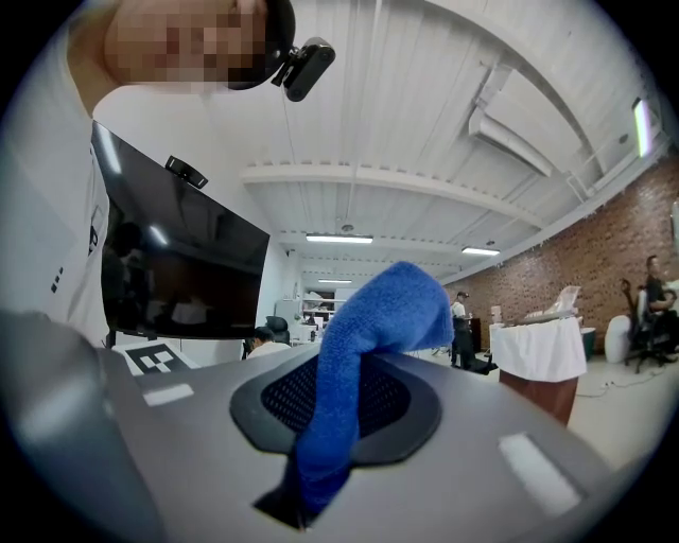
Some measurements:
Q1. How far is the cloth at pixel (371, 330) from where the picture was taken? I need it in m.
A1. 0.082m, roughly.

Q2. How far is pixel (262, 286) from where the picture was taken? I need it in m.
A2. 2.564m, roughly.

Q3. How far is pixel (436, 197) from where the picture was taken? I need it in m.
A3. 2.103m, roughly.

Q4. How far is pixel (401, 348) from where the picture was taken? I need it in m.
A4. 0.090m, roughly.

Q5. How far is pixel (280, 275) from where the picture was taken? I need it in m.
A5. 3.514m, roughly.

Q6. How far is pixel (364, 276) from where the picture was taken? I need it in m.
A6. 4.668m, roughly.

